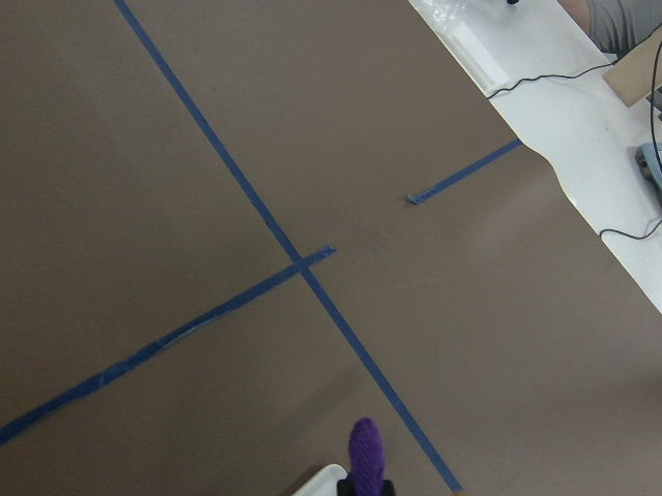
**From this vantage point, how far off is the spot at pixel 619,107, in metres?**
1.051 metres.

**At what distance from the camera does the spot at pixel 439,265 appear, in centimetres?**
The depth is 49.6 centimetres.

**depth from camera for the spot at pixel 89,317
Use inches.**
13.4 inches or so.

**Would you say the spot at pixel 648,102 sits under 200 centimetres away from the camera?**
Yes

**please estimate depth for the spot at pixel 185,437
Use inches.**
About 13.1 inches from the camera.

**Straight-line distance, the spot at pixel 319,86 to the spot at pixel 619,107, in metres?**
Roughly 0.834 metres.

